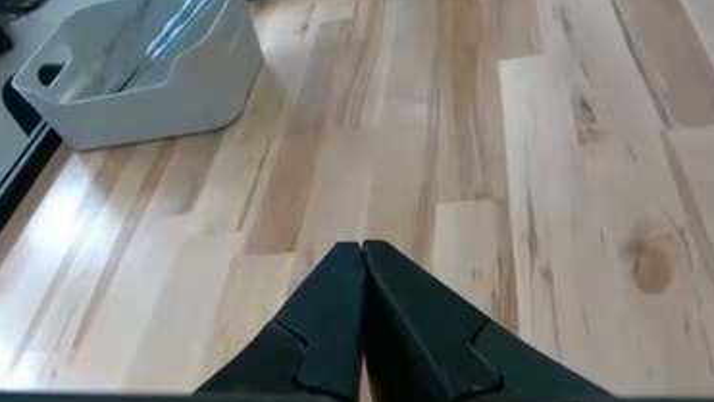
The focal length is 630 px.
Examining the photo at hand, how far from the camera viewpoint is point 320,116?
0.492m

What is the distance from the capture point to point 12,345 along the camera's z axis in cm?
40.5

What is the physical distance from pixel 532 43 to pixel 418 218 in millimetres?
188

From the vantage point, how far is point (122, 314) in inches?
15.70

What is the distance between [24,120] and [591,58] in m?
0.556

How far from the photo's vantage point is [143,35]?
1.990 ft

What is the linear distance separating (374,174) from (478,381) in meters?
0.368

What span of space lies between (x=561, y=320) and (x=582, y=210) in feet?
0.240

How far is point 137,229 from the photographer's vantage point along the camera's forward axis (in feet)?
1.496

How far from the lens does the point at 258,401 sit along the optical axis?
35mm

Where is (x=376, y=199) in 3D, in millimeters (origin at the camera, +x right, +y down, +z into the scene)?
(12, -2, 411)

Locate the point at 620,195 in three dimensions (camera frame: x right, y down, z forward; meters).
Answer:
(0.146, -0.004, 0.359)

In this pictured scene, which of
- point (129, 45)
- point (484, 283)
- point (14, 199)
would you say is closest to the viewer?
point (484, 283)

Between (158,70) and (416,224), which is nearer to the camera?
(416,224)

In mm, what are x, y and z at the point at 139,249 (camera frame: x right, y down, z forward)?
(-156, 34, 439)

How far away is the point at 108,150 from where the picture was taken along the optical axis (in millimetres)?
546

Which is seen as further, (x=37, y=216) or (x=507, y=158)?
(x=37, y=216)

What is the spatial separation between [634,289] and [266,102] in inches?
12.80

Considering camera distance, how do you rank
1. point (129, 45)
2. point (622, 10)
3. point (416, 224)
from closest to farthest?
point (416, 224) < point (622, 10) < point (129, 45)

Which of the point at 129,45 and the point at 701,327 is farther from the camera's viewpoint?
the point at 129,45

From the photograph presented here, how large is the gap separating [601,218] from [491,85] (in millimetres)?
147

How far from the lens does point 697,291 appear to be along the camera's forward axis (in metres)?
0.308

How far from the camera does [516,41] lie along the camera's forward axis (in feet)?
1.608
